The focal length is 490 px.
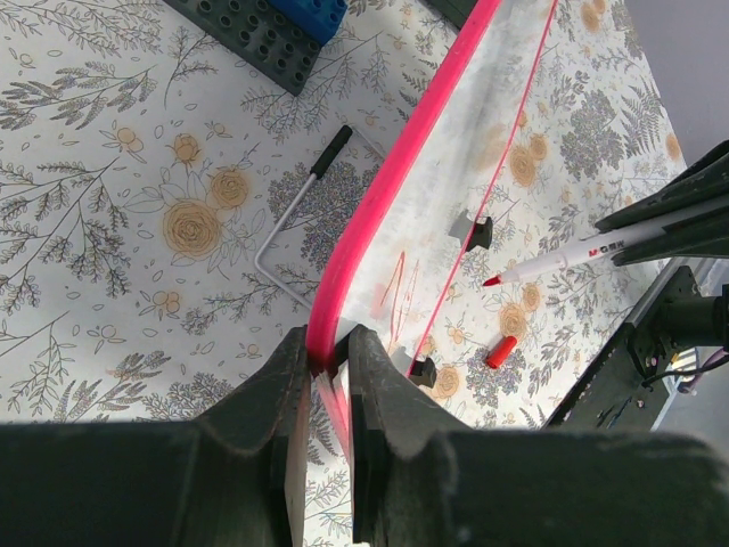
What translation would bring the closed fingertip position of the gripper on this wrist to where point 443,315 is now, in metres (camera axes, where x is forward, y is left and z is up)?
(0.298, -0.080, -0.017)

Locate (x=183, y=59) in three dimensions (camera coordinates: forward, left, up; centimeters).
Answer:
(33.6, 12.7, 14.9)

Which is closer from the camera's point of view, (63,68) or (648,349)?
(63,68)

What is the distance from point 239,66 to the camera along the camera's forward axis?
36.0 centimetres

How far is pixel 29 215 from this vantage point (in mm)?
272

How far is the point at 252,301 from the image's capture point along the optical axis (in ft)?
1.128

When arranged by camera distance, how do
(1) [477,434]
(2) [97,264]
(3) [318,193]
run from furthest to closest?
1. (3) [318,193]
2. (2) [97,264]
3. (1) [477,434]

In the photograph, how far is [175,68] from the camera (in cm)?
33.2

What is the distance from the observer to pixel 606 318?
596mm

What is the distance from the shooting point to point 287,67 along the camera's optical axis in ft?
1.213

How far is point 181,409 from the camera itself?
30.8cm

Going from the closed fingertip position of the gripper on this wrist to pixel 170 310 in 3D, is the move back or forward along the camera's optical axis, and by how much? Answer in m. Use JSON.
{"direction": "forward", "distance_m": 0.162}

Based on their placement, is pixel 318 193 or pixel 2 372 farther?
pixel 318 193

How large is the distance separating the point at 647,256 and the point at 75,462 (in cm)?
22.5

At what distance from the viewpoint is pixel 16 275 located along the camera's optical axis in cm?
26.6

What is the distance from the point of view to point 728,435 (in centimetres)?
73.7

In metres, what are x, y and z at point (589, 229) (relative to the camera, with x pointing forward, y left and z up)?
(0.598, -0.269, 0.053)

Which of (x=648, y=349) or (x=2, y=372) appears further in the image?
(x=648, y=349)

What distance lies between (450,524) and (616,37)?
32.24 inches

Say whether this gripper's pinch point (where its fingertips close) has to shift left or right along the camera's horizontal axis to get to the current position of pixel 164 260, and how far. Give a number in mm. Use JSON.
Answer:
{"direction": "left", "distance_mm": 121}

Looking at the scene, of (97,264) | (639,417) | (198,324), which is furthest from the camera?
(639,417)

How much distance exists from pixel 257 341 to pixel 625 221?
0.783ft

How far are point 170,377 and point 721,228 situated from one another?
296 millimetres

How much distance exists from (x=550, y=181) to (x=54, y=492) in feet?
1.945

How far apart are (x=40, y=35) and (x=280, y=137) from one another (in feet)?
0.535

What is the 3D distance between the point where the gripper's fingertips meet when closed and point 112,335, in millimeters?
203

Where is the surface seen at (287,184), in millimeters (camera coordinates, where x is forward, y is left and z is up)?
(372, 59, 68)
